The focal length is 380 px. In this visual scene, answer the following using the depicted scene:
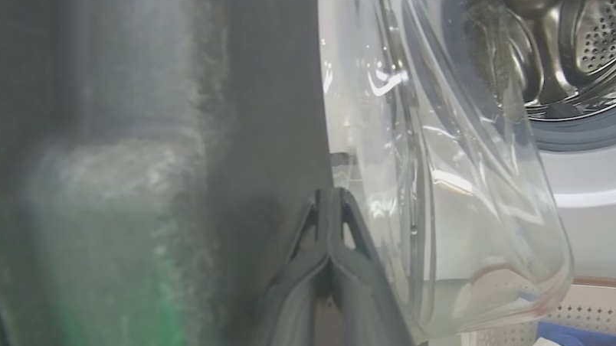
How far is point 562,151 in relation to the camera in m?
0.481

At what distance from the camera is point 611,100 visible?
1.505ft

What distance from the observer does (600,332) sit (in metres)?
0.486

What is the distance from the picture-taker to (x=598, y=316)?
487 millimetres

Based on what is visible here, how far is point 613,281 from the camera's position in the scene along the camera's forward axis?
463mm

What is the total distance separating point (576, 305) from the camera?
0.495 m

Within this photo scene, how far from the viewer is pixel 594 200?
0.485 metres
